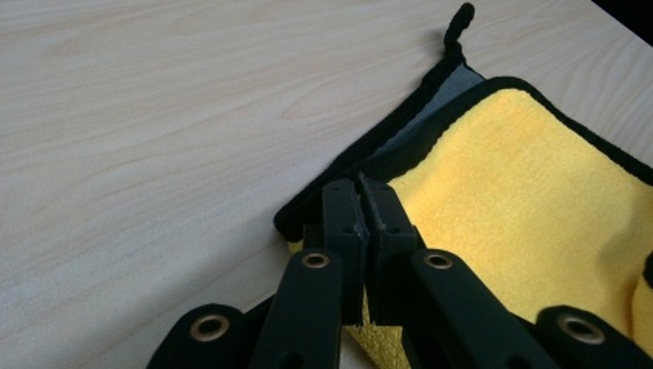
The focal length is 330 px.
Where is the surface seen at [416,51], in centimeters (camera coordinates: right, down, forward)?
(5.9, -8.5, 21.4)

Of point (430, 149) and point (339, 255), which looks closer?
point (339, 255)

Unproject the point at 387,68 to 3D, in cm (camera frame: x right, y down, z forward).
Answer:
(3.7, -6.8, 19.6)

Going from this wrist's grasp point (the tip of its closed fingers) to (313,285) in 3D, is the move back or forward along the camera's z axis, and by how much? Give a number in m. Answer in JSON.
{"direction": "back", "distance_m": 0.050}

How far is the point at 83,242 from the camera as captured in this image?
105mm

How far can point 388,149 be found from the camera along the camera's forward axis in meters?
0.140

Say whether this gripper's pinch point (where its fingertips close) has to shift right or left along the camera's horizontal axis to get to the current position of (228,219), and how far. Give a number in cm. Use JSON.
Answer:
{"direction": "left", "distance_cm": 4.6}

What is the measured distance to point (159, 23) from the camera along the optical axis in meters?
0.164

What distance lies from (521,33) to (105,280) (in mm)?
322

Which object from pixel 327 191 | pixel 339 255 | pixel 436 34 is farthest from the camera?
pixel 436 34

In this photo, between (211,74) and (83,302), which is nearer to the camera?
(83,302)

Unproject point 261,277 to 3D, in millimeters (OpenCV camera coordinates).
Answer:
(-22, 32, 115)

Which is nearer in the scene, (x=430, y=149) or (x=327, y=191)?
(x=327, y=191)

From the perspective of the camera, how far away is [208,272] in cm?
11.1

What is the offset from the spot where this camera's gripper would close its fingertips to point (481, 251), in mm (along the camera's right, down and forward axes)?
(44, 17, 4)

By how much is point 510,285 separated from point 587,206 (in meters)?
0.080

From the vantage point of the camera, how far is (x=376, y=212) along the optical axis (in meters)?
0.081

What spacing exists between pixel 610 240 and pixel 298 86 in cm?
15.8

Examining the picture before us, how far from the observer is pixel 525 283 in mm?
113

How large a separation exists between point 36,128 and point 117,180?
0.036 m

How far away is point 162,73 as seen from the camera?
5.83 inches

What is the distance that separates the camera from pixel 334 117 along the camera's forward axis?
0.536 ft

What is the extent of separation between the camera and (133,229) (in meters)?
0.111

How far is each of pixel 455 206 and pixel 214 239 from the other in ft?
0.295

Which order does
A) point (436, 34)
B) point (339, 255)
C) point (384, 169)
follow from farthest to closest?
point (436, 34), point (384, 169), point (339, 255)

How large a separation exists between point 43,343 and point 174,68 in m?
0.115

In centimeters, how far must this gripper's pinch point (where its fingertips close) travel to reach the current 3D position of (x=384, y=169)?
1.6
